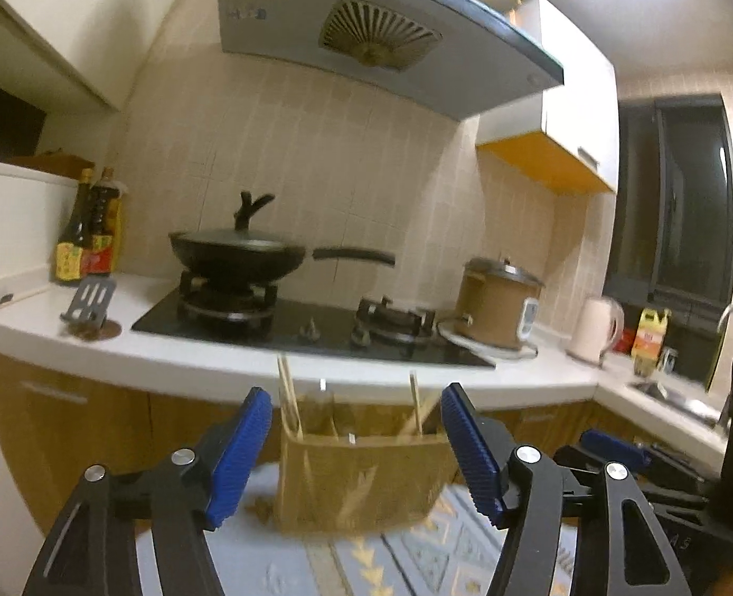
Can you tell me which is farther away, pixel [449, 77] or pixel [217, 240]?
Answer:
pixel [449, 77]
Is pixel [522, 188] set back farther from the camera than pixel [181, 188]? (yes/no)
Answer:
yes
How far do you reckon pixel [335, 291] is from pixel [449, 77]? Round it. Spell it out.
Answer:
thirty-one inches
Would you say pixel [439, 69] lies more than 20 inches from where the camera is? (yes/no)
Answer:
yes
